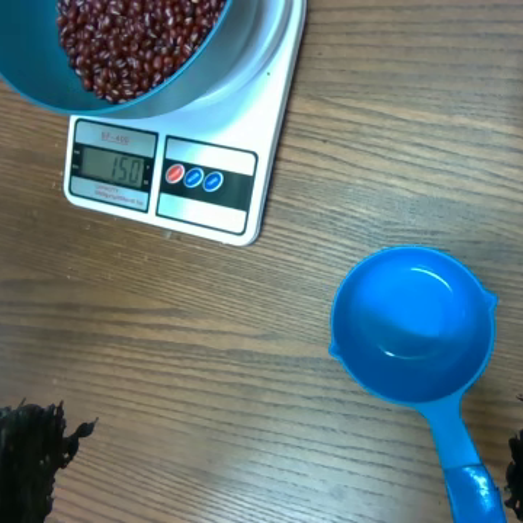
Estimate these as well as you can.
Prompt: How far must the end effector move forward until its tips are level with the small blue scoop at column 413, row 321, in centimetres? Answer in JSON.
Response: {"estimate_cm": 17.1}

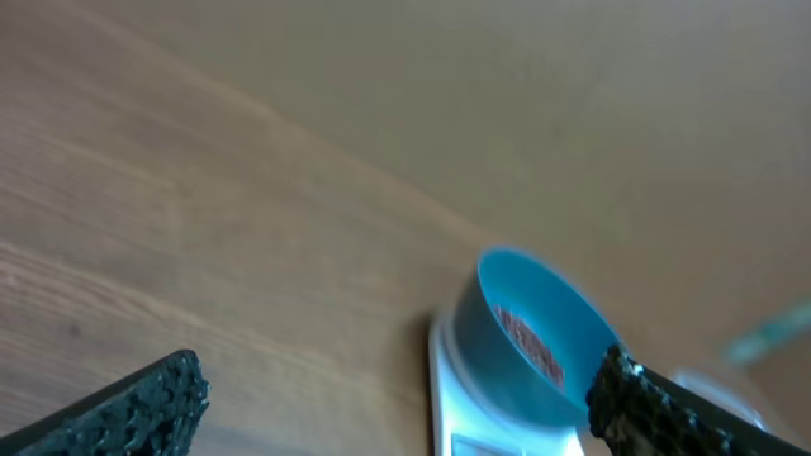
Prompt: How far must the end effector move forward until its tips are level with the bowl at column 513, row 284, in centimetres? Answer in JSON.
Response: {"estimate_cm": 27.8}

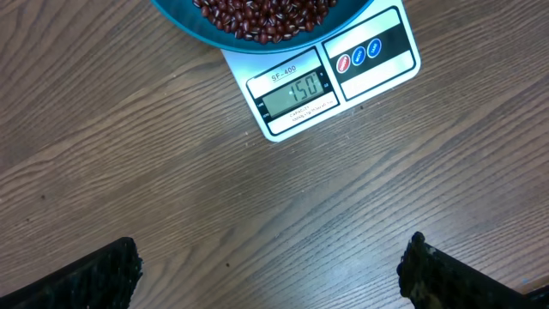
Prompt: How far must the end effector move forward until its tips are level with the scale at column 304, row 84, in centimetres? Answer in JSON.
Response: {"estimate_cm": 17.9}

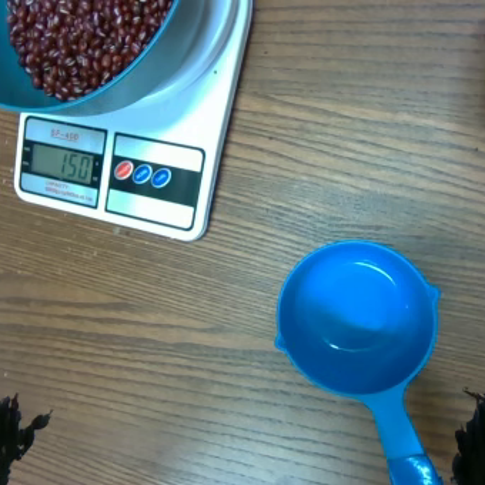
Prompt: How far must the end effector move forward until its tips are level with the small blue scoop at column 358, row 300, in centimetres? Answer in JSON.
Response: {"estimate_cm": 17.5}

